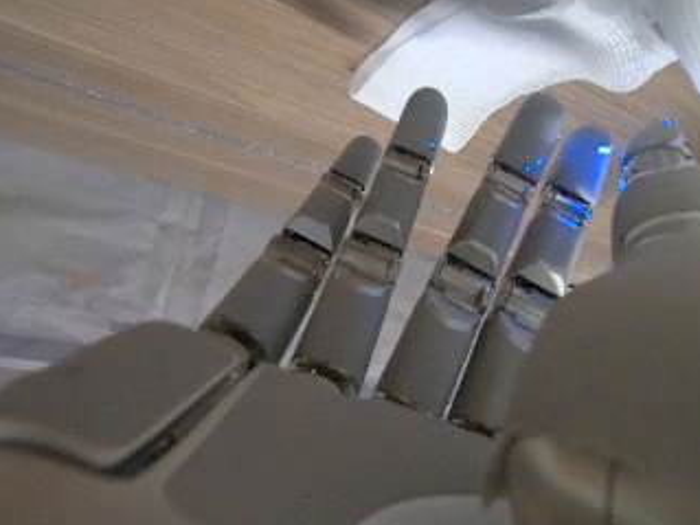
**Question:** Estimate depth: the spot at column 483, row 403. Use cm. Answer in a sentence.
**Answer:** Relative to the camera, the spot at column 483, row 403 sits at a depth of 10.6 cm.

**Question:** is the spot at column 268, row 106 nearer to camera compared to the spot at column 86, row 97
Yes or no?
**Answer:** yes

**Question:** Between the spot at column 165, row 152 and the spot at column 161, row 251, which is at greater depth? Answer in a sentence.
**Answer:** As for the spot at column 165, row 152 and the spot at column 161, row 251, the farther away is the spot at column 161, row 251.

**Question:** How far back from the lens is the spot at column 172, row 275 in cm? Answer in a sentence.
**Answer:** In this image, the depth of the spot at column 172, row 275 is roughly 59.7 cm.

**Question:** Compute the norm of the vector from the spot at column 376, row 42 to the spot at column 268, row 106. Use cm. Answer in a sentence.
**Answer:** Taking depth into account, the spot at column 376, row 42 and the spot at column 268, row 106 are 10.8 cm apart.

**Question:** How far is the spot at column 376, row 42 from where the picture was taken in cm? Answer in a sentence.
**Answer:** The depth of the spot at column 376, row 42 is 19.0 cm.

